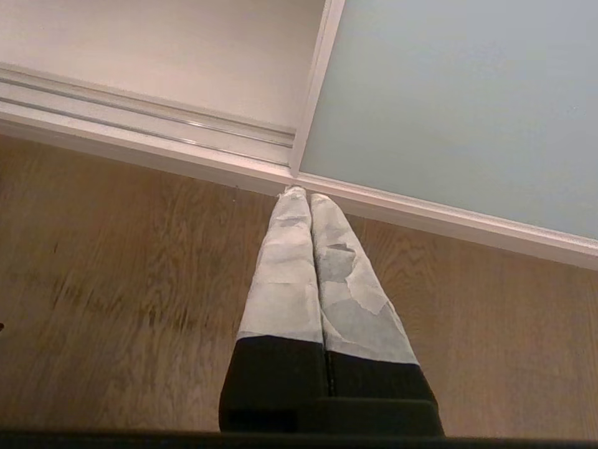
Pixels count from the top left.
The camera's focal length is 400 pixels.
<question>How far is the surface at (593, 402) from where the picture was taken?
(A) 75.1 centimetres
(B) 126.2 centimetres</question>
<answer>A</answer>
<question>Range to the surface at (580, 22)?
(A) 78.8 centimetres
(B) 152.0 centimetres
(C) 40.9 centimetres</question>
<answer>C</answer>
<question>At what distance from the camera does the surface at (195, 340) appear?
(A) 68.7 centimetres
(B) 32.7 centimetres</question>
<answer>A</answer>
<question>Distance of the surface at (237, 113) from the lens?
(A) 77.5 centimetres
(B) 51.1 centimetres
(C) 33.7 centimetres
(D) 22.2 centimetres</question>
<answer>A</answer>
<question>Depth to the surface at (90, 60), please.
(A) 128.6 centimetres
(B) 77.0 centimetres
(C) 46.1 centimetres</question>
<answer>B</answer>
